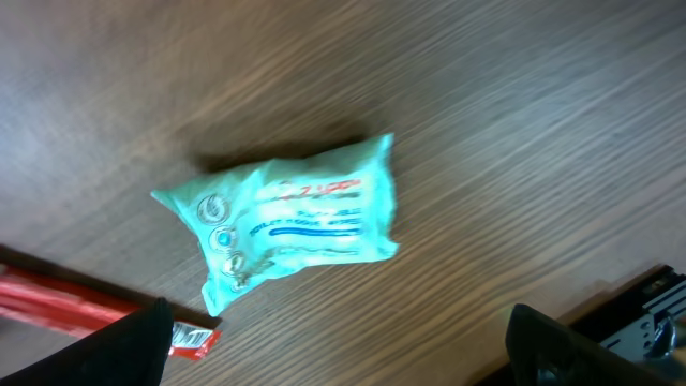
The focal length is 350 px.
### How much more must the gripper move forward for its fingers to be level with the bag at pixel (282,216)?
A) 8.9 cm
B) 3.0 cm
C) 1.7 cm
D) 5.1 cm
A)

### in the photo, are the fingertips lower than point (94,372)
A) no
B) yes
A)

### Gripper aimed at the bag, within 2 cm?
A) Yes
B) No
B)

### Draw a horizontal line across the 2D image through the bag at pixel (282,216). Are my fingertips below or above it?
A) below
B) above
A)

